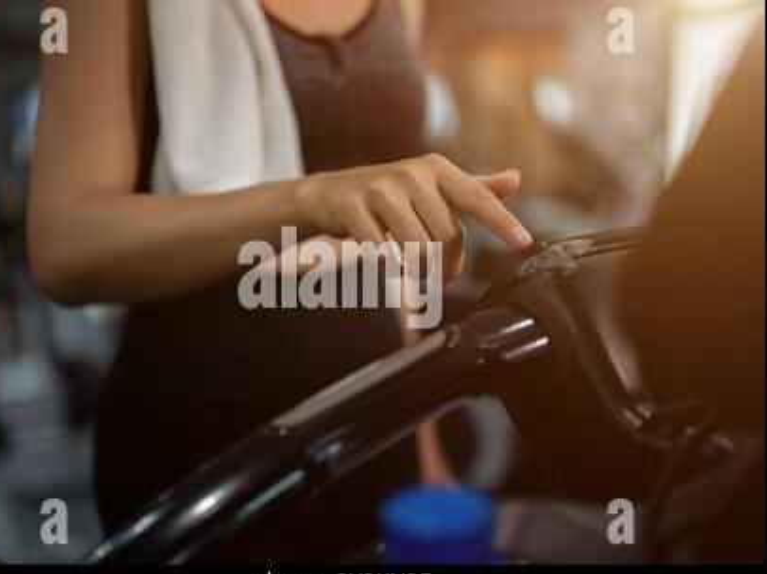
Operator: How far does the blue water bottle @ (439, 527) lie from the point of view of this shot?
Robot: 93.8 centimeters
